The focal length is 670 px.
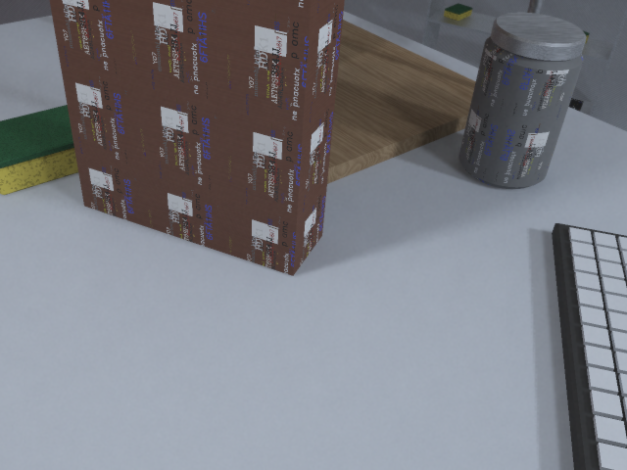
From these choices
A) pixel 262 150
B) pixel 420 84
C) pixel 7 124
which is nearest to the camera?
pixel 262 150

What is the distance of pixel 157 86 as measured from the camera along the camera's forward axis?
440 millimetres

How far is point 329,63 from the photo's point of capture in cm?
42.2

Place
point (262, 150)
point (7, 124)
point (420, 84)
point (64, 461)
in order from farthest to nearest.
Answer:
point (420, 84) → point (7, 124) → point (262, 150) → point (64, 461)

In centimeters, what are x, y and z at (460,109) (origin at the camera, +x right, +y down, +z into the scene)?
(15.3, -13.0, 68.9)

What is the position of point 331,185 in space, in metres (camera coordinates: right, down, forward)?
(0.016, -0.043, 0.585)

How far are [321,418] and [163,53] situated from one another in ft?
0.805

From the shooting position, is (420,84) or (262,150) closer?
(262,150)

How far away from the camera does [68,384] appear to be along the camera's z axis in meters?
0.394

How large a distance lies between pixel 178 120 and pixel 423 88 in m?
0.356

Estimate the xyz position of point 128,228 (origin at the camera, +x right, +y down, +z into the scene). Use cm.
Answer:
(-14.2, -0.5, 51.7)

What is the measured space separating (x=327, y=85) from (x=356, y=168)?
17.8 centimetres

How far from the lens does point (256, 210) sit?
18.25 inches

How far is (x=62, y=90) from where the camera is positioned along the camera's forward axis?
2.280 feet

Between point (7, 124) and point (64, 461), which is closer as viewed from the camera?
point (64, 461)

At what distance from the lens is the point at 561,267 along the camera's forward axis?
49.3 centimetres

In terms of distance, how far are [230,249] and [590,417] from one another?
265 millimetres

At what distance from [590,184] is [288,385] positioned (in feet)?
1.221

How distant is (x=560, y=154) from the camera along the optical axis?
2.165 feet

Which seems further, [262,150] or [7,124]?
[7,124]

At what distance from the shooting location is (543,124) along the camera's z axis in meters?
0.557

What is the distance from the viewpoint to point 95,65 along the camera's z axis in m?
0.451

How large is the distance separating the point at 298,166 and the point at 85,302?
16.9cm
